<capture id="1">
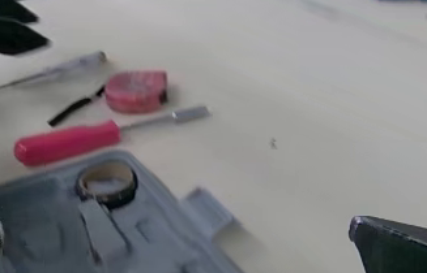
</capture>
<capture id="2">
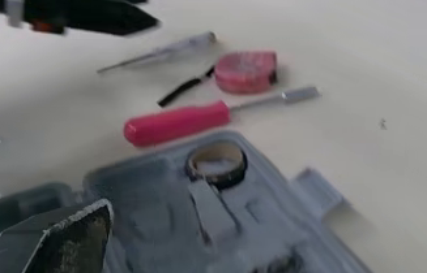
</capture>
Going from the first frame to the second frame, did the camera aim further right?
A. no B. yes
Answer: A
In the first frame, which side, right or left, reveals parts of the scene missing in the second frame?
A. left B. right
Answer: B
